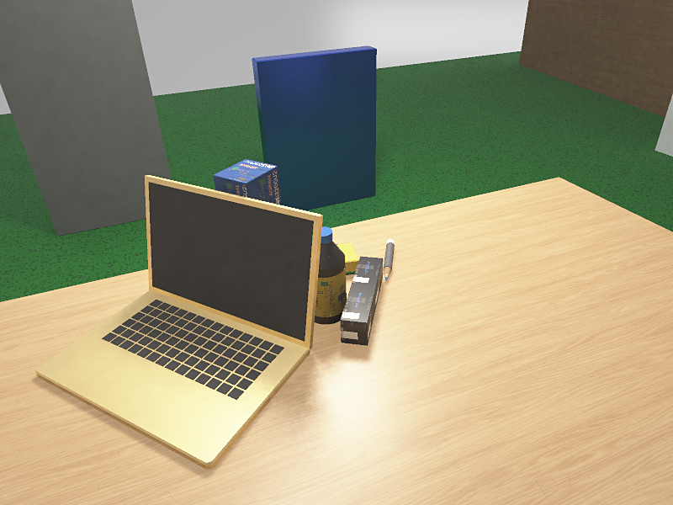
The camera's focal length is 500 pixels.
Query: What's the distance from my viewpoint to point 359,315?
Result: 73.7 cm
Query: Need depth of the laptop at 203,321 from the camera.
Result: 78.8 cm
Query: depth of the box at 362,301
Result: 76.5 cm
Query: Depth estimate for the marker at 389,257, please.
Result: 92.4 cm
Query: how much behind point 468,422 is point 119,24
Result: 149.1 cm
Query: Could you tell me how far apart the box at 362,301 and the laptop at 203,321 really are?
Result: 25.5 cm
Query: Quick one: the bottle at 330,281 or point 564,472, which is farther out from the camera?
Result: The bottle at 330,281
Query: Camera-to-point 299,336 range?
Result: 72.9 cm
